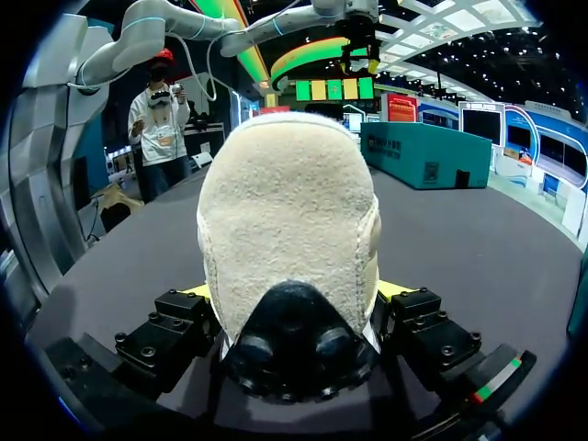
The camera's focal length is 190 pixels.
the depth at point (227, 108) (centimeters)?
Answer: 461.2 centimeters
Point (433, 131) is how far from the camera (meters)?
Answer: 0.298 meters
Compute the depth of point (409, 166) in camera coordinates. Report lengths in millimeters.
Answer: 372 millimeters
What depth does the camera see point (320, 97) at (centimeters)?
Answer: 603.5 centimeters
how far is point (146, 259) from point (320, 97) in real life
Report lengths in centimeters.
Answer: 719.4 centimeters
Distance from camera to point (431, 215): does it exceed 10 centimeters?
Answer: yes
